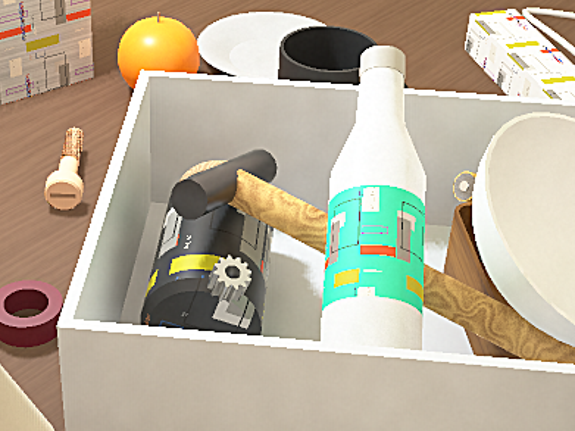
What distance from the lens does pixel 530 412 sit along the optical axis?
654mm

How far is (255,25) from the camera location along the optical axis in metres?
1.20

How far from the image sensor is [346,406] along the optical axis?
26.01 inches

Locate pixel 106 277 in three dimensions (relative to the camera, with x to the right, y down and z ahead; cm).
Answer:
(-11.8, 4.0, 75.2)

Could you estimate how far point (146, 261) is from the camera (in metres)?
0.88

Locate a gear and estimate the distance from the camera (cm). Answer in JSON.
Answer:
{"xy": [228, 278], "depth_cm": 72.3}

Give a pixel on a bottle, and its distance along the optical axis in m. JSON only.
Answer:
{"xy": [377, 219], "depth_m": 0.699}

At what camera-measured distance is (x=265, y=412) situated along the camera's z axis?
668 millimetres

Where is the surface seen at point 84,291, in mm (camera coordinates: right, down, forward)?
(-120, 45, 676)

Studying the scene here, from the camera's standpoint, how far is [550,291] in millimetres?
745

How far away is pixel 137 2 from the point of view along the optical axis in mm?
1252

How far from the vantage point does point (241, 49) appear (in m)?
1.17
